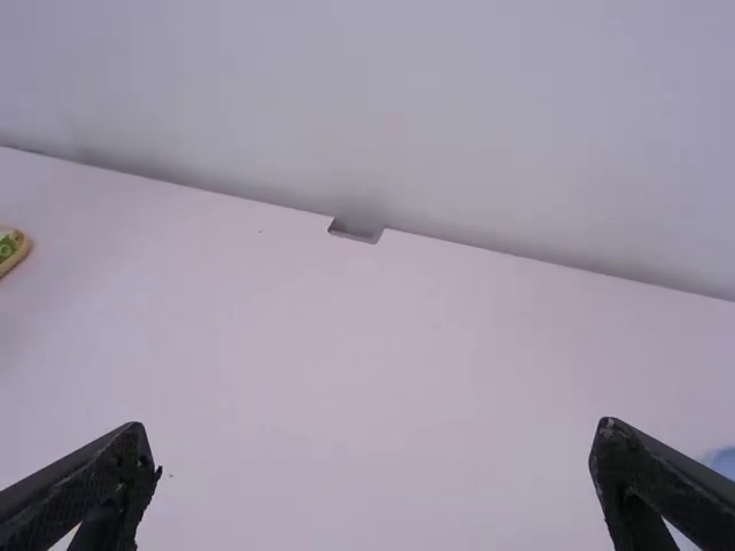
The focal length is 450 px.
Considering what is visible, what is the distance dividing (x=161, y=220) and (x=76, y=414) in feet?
0.873

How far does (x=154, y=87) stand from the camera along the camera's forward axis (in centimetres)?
55.1

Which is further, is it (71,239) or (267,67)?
(71,239)

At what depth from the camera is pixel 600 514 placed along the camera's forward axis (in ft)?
1.098

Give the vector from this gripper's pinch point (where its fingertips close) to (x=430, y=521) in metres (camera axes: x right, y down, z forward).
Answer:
(0.045, 0.146, 0.240)

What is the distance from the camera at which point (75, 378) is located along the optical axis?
0.427 metres

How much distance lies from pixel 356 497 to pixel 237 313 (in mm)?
224

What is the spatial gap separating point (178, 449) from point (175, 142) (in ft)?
1.361

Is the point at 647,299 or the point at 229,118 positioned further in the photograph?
the point at 229,118

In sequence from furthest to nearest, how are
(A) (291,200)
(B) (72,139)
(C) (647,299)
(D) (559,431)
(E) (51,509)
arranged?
(B) (72,139) > (A) (291,200) > (C) (647,299) > (D) (559,431) > (E) (51,509)

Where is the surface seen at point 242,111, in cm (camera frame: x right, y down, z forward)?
(-15.0, -20.1, 53.3)

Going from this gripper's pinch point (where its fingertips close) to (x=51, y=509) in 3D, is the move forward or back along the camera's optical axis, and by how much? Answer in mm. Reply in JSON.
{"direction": "back", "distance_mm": 28}

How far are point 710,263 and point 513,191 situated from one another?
0.217 meters

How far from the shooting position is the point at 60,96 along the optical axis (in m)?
0.620

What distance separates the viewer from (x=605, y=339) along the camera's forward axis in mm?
438

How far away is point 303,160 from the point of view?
55.6cm

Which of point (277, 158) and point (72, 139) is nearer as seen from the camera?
point (277, 158)

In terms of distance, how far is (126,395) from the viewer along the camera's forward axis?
1.356 feet

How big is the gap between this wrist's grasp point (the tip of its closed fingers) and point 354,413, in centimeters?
31.2

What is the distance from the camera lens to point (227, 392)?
1.355ft

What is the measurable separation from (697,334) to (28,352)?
0.667m

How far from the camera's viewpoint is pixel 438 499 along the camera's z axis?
346 mm

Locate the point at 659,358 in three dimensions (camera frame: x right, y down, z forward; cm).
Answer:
(27.5, 7.4, 42.1)

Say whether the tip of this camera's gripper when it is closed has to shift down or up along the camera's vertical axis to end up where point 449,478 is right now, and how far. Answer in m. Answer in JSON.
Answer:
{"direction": "down", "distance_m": 0.122}

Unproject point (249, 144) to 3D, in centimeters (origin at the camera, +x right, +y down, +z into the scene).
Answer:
(-15.0, -17.2, 56.4)

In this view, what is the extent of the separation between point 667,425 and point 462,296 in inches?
8.40

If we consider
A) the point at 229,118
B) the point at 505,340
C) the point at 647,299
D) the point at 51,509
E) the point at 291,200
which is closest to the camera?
the point at 51,509
